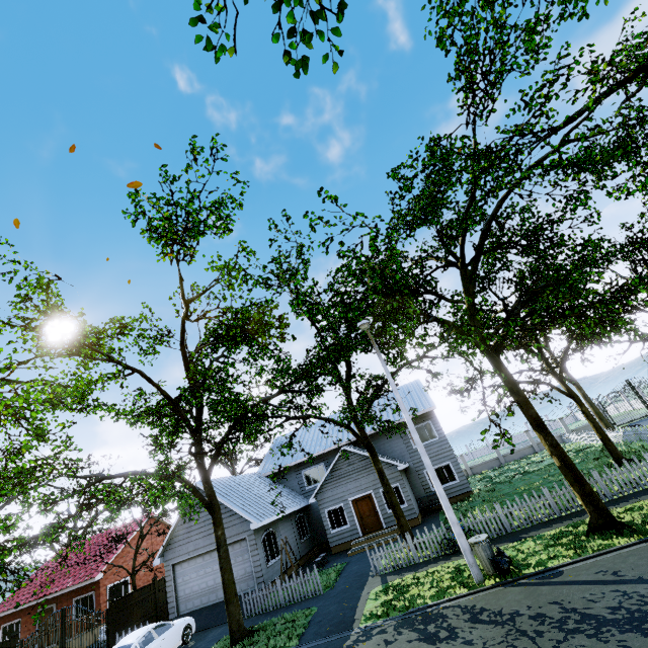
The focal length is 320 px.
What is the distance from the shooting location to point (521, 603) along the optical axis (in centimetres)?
821

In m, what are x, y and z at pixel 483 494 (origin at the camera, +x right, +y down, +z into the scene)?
(10.47, 11.21, 21.28)

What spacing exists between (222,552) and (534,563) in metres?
11.6

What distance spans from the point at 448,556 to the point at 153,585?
58.6 feet

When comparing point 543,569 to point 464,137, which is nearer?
point 464,137

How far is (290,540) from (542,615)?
55.9 ft

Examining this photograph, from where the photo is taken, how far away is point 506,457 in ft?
105

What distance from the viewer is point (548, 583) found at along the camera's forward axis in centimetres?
868

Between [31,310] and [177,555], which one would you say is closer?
[31,310]

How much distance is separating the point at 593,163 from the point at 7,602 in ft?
146

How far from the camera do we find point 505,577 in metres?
9.84

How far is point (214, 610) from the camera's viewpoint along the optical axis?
54.5 ft

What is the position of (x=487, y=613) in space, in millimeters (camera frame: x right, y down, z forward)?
(4231, 7479, 8383)

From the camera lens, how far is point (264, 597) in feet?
49.5

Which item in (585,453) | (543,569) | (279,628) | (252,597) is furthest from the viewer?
(585,453)

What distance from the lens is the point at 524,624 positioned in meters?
7.38

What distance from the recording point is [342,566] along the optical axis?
17219 millimetres

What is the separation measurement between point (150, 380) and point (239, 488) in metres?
11.1

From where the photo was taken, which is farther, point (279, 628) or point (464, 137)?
point (279, 628)

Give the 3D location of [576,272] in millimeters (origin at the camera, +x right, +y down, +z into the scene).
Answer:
(7949, -1609, 10195)

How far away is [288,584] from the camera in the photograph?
14969 millimetres

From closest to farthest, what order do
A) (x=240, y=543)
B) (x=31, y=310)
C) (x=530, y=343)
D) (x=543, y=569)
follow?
(x=530, y=343)
(x=543, y=569)
(x=31, y=310)
(x=240, y=543)

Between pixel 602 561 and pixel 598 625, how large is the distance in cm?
311
